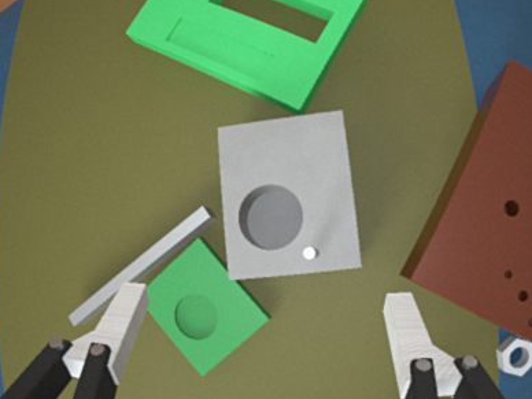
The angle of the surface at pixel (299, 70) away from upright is 90°.
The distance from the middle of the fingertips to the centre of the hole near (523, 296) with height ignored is 139mm.
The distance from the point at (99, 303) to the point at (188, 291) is 75mm.
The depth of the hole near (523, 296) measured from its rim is 11mm.
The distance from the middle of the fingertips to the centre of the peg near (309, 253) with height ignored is 20mm.
